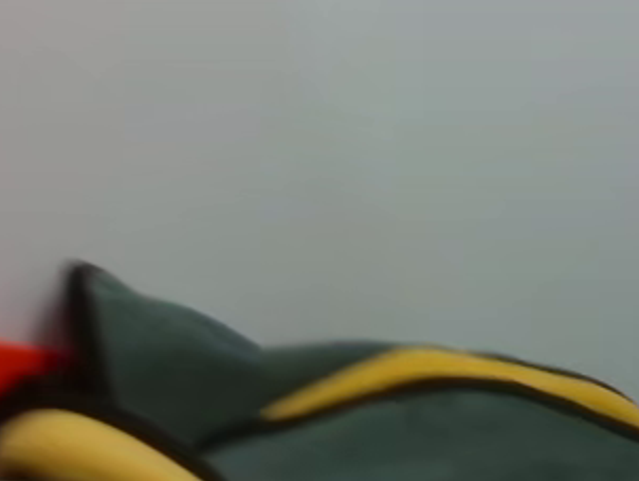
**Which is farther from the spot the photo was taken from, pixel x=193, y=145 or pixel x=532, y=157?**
Pixel x=532, y=157

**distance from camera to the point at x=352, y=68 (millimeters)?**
518 mm

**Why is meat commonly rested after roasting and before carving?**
Resting allows the juices to redistribute, so that less liquid is lost when the meat is carved.

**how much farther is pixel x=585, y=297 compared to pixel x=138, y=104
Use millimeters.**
135 mm

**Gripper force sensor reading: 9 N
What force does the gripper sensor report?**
The gripper force sensor reports 9 N.

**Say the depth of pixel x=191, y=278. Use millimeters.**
479 mm

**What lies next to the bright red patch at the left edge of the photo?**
Dark green material with black edging.

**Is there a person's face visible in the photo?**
No, there is not.

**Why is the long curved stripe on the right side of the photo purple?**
It is yellow, not purple.

